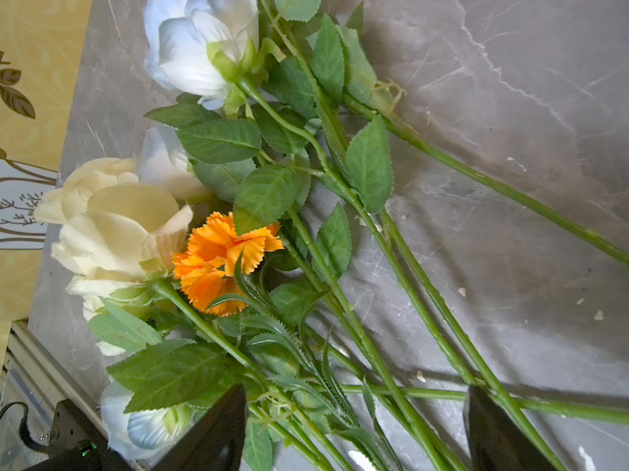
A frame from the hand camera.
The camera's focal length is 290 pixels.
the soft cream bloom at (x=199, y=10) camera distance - 16.8 cm
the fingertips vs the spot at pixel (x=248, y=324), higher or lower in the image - lower
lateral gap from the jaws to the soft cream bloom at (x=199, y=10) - left: 9.0 cm
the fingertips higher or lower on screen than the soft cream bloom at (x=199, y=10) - lower
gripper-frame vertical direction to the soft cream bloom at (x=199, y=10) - up
